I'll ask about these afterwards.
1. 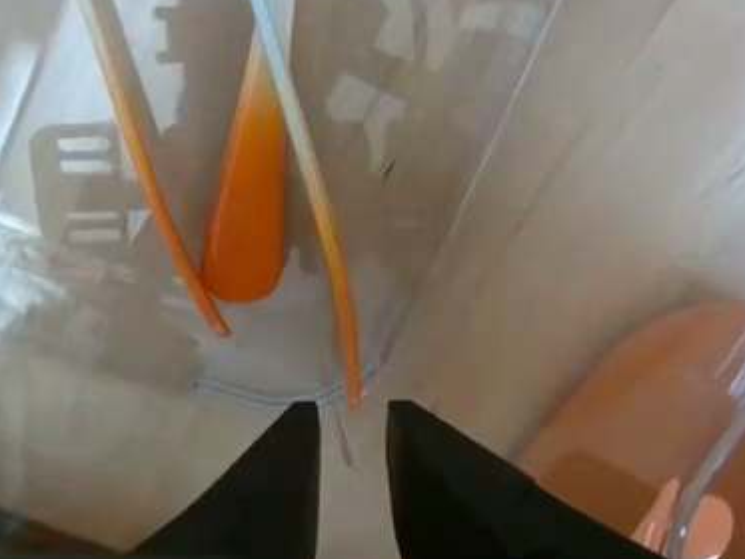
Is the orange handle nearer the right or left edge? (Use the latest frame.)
left
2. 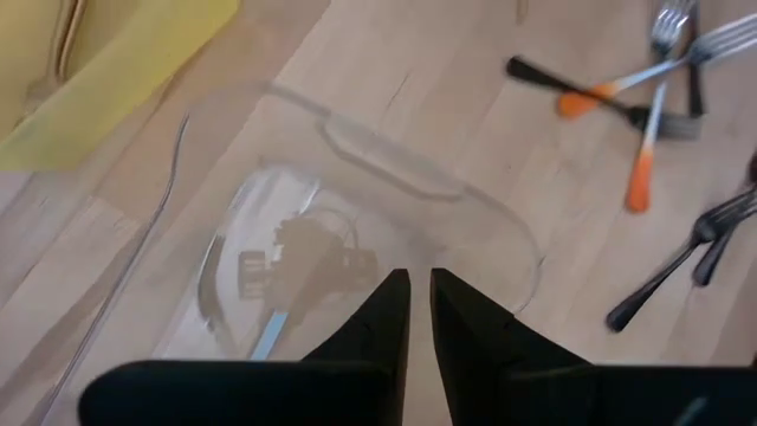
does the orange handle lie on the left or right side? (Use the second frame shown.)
right
